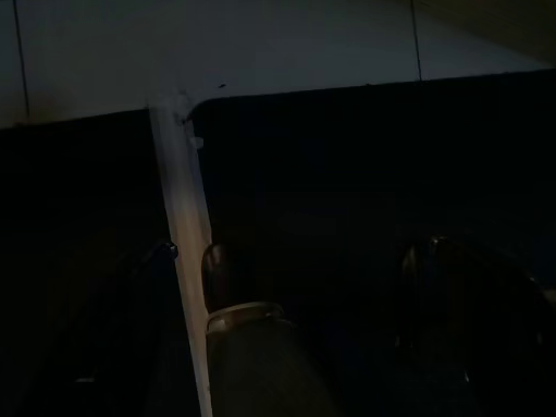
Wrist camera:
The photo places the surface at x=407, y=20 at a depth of 65.9 cm.
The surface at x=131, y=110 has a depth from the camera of 60.6 cm.
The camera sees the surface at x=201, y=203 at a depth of 61.9 cm.
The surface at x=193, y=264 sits 62.2 cm from the camera.
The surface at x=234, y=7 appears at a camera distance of 62.4 cm.
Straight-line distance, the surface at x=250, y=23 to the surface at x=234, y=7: 3.4 cm.
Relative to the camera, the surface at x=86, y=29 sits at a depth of 59.9 cm.
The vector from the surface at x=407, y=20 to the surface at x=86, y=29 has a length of 47.5 cm.
